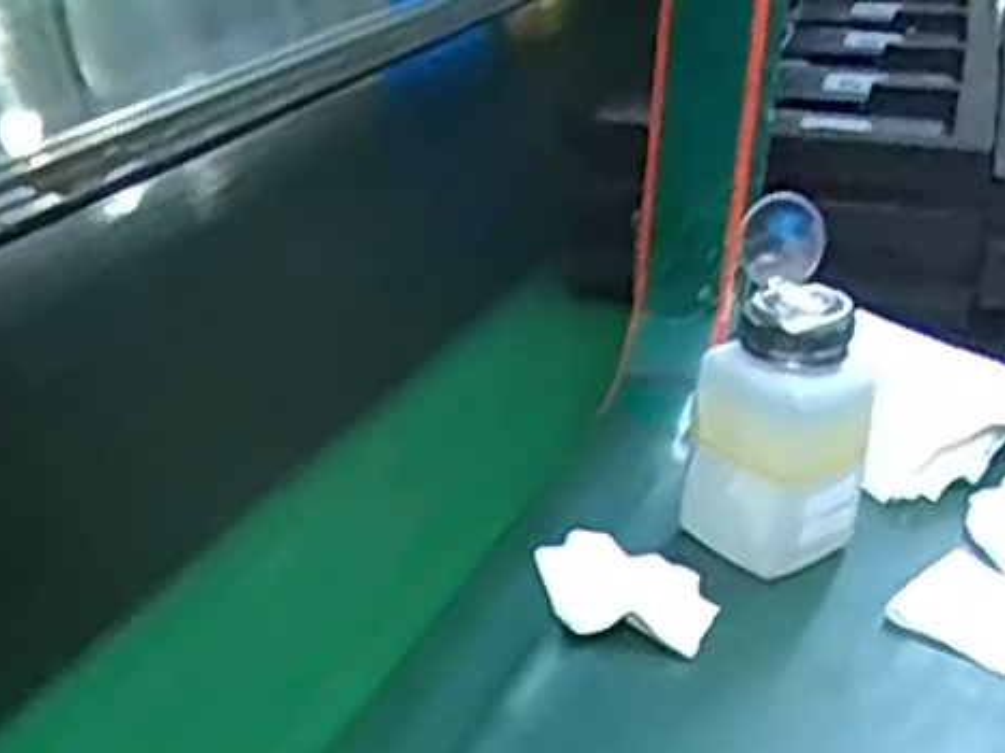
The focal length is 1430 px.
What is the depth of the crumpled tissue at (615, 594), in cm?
52.9
